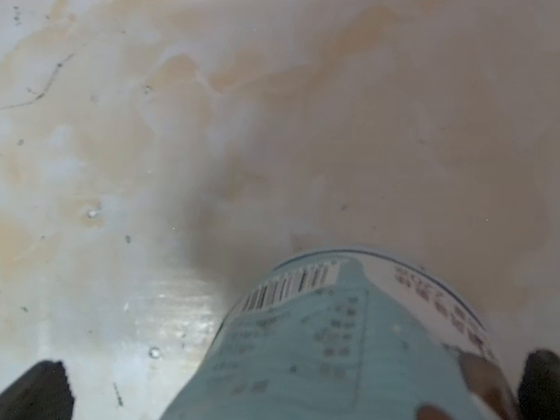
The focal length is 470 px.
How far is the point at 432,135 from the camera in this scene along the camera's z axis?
0.351 feet

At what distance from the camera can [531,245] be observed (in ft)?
0.356

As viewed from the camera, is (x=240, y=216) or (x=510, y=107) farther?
(x=240, y=216)

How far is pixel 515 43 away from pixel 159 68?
0.086 meters

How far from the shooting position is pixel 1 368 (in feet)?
0.500

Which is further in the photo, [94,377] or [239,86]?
[94,377]

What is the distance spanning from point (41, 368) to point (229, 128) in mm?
61

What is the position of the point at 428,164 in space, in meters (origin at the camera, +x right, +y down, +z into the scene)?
(0.035, -0.011, 0.109)

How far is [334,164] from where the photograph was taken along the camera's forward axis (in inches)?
4.50

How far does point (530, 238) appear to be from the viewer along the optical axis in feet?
0.355

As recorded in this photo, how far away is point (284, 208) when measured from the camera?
0.120 m

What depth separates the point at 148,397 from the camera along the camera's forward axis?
142 millimetres

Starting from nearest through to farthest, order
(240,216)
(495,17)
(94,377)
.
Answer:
(495,17) < (240,216) < (94,377)

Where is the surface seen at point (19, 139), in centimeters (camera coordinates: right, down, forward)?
(-7.3, -1.9, 13.3)

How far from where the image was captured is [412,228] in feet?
0.373

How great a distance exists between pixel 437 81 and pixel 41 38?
10.5cm

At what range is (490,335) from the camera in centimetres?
11.5

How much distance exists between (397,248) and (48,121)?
0.098 metres

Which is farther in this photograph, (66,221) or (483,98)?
(66,221)

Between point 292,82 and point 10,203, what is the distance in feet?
0.291

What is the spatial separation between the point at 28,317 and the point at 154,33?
0.086 m

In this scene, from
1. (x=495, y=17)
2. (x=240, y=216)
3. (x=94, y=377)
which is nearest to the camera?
(x=495, y=17)

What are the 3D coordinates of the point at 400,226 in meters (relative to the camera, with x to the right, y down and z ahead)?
(0.029, 0.003, 0.114)
